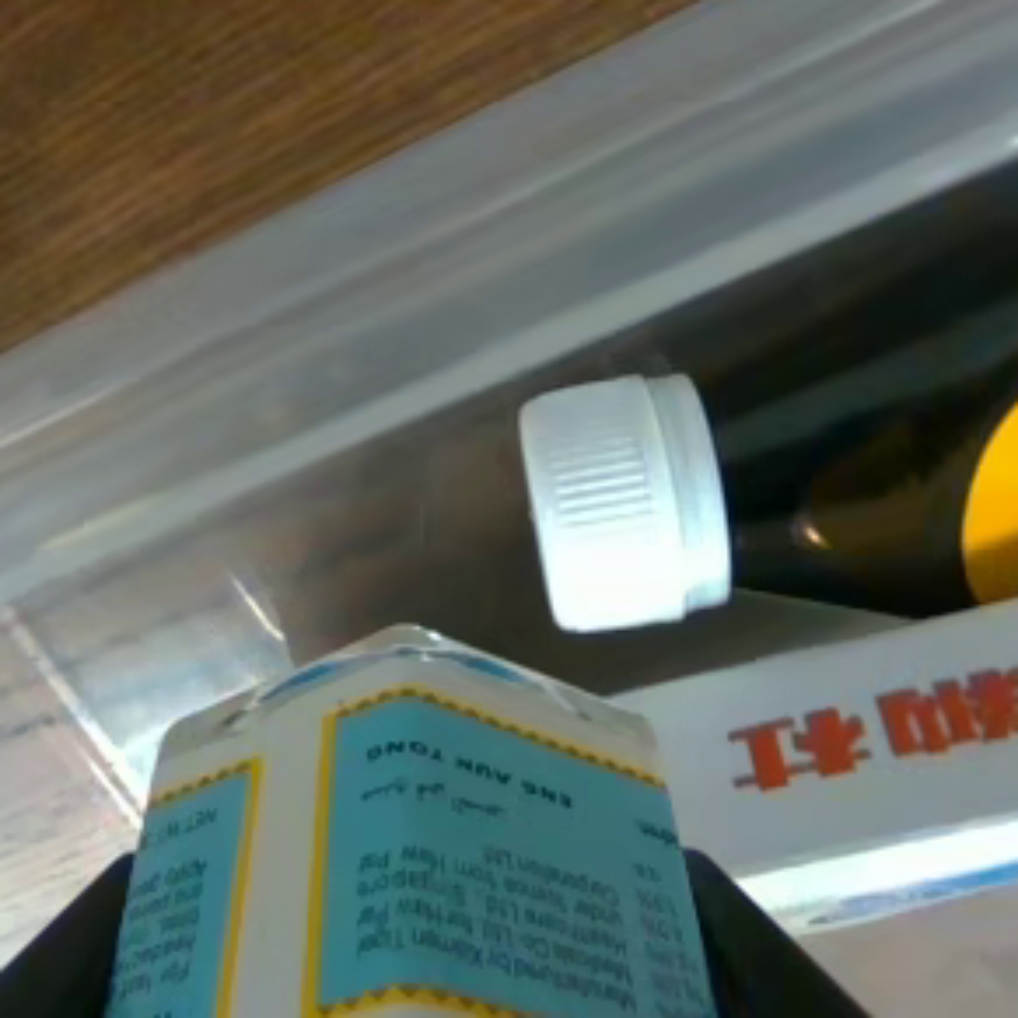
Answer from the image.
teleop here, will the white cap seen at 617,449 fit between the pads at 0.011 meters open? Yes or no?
no
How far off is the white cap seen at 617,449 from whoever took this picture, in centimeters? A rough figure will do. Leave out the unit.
13
